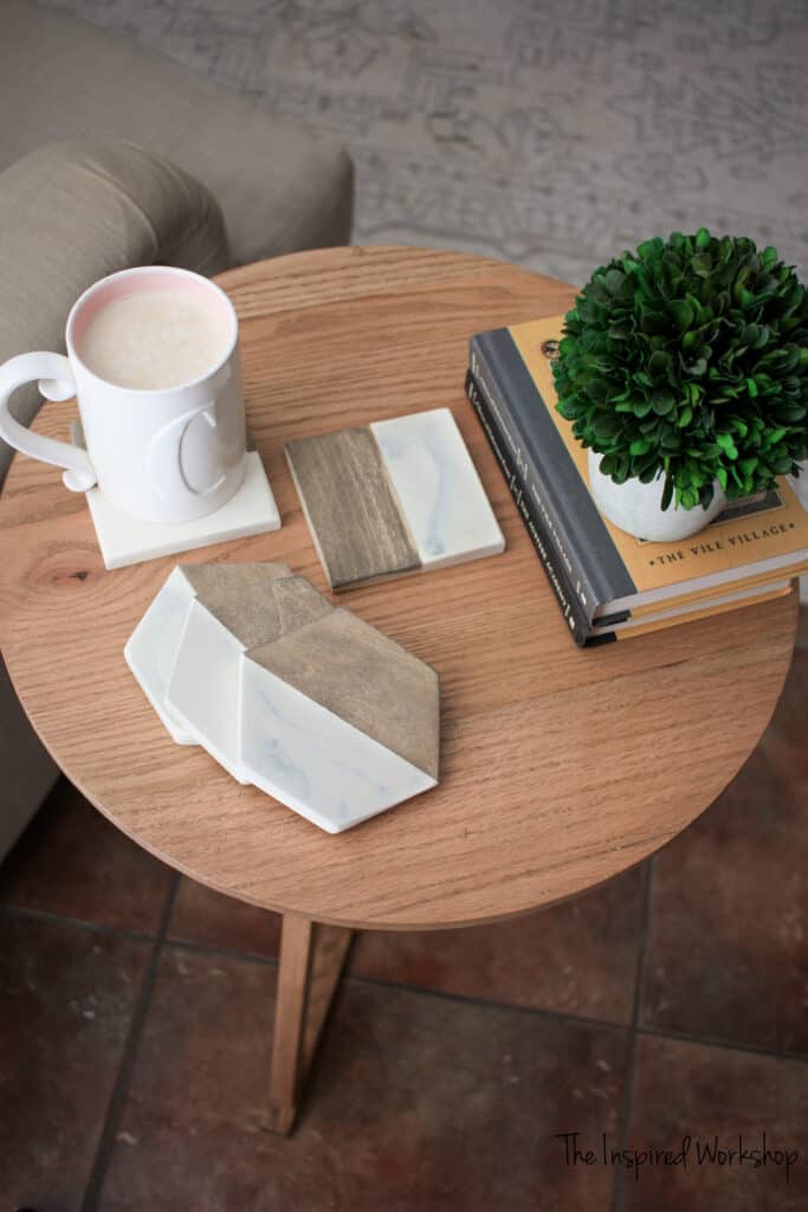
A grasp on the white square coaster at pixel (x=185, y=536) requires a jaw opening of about 0.097 m.
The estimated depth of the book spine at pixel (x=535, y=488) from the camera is 1.020 m.
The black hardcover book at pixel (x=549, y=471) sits 1.009 m from the camera.
